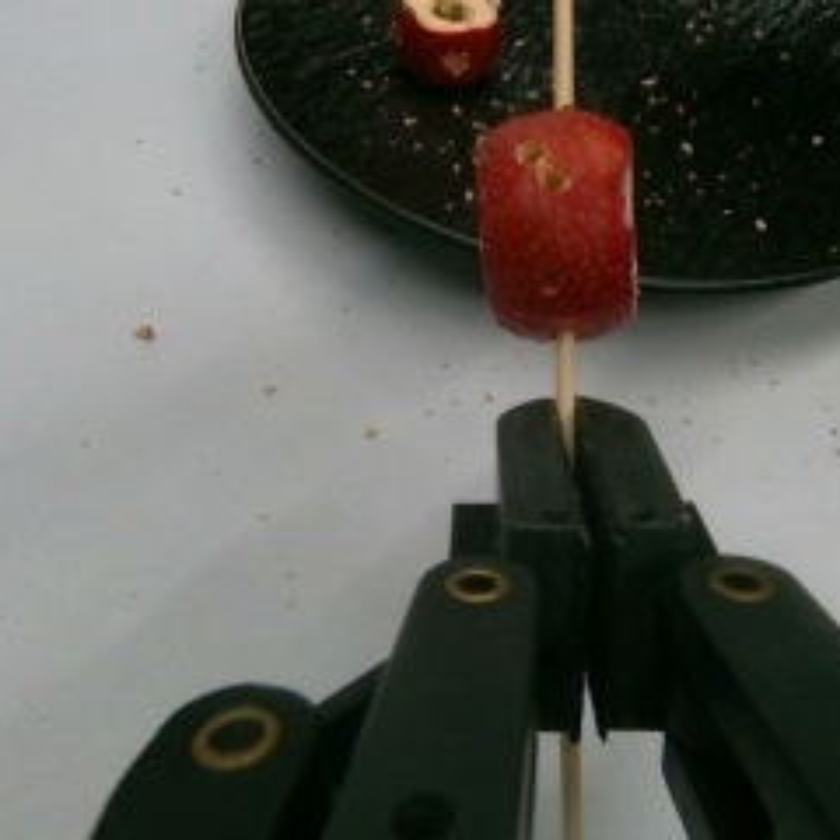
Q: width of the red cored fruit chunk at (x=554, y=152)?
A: roughly 1.6 centimeters
